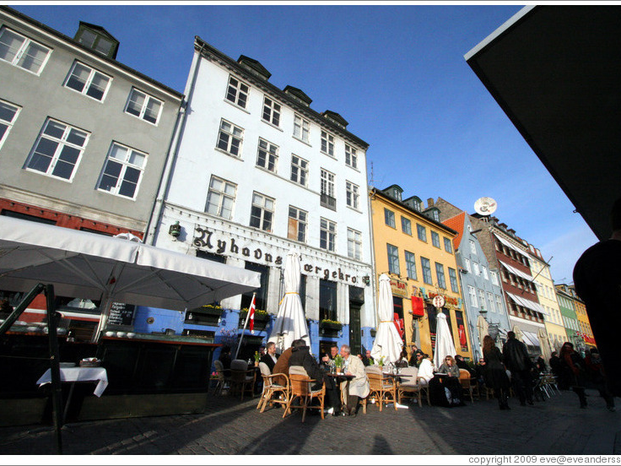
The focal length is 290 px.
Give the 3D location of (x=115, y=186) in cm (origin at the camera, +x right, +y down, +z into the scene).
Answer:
(-742, -175, 1136)

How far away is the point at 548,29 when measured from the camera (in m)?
2.57

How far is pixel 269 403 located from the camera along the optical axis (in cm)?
700

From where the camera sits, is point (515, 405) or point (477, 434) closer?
point (477, 434)

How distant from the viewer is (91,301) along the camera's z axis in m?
9.80

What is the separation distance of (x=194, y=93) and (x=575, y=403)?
1969cm

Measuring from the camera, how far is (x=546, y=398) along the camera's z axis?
1123cm

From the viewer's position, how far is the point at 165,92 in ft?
44.9

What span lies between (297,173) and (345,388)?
42.6 feet

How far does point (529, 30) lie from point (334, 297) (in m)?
14.4

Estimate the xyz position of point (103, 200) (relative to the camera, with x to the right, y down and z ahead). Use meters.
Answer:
(-7.58, -1.19, 10.95)

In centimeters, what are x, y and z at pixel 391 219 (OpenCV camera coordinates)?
(599, -97, 2161)

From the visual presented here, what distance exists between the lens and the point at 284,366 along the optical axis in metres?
6.95

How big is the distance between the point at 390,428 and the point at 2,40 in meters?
17.4

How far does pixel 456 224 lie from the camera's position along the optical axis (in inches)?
1165

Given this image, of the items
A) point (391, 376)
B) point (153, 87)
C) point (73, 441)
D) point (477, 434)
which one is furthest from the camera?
point (153, 87)

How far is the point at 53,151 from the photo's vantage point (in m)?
10.7

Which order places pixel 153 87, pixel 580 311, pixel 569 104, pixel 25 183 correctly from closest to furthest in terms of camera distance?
pixel 569 104, pixel 25 183, pixel 153 87, pixel 580 311

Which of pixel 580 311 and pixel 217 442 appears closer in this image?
pixel 217 442

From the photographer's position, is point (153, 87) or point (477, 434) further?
point (153, 87)

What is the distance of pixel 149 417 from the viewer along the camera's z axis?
5.39 metres

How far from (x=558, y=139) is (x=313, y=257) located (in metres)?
12.7

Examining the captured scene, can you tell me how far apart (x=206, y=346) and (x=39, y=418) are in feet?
8.46
